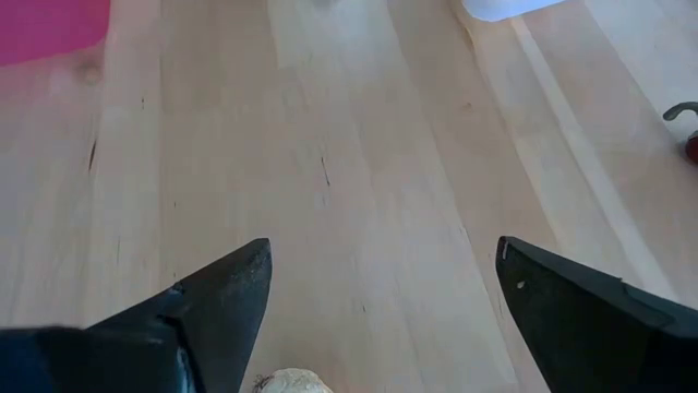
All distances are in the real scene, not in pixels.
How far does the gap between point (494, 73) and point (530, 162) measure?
2.79 inches

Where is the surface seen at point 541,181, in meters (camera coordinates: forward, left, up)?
(0.215, -0.118, 0.008)

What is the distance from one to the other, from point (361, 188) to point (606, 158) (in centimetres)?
15.2

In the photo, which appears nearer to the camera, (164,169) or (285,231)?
(285,231)

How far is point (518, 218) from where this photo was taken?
0.208m

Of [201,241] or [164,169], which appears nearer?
[201,241]

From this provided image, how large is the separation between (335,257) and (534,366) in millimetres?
118

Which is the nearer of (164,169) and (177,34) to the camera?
(164,169)

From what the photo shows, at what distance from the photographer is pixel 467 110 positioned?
0.783 ft

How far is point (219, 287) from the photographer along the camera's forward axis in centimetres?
7.4

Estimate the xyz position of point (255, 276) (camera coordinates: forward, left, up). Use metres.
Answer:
(0.092, 0.024, -0.021)

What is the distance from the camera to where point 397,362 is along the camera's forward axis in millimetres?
185

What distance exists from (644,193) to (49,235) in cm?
37.4

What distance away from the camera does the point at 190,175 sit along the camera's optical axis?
0.241 metres

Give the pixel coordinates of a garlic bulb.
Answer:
(287, 381)

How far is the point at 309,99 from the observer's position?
10.03 inches

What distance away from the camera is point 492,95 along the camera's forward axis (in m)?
0.241

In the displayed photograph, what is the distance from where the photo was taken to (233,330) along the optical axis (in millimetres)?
81
